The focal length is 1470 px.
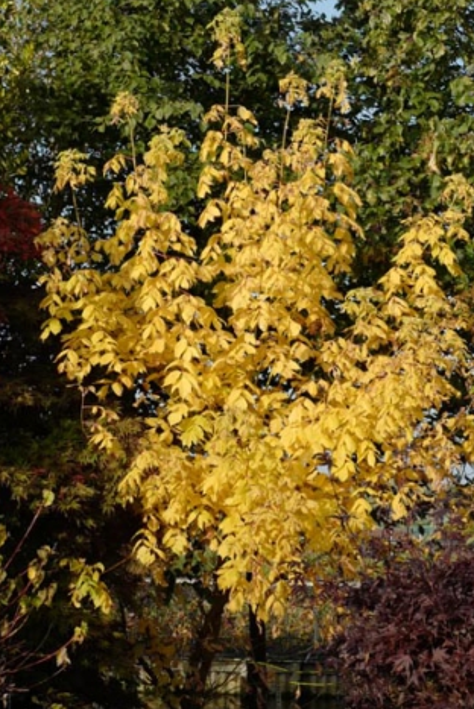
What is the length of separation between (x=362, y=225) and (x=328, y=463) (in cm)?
261

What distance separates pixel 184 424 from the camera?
281 inches

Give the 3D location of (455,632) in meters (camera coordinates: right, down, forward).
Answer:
(0.78, 0.99, 5.25)

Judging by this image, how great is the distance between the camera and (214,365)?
716 cm

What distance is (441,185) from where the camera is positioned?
8.95 metres

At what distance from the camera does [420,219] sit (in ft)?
24.8

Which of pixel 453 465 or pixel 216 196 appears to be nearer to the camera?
pixel 453 465

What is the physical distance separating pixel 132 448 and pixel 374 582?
207cm

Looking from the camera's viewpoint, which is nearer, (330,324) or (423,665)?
(423,665)

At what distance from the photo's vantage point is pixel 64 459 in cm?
712

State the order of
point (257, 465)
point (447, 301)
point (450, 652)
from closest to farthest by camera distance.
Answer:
point (450, 652) → point (257, 465) → point (447, 301)

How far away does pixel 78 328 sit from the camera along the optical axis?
7339 mm

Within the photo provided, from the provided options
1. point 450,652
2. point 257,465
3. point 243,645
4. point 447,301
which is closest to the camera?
point 450,652

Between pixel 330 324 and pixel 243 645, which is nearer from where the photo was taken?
pixel 330 324

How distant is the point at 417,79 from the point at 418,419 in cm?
319

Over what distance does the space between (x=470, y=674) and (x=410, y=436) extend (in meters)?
1.80

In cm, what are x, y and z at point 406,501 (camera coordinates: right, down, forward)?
(79, 69, 689)

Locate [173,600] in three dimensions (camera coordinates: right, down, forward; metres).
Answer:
(-0.38, 1.48, 8.91)

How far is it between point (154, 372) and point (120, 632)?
1.35 metres

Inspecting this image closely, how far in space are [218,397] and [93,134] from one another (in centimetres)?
349

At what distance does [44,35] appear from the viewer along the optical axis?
10361mm

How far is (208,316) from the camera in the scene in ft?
23.2

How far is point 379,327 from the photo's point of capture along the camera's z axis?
7133 mm
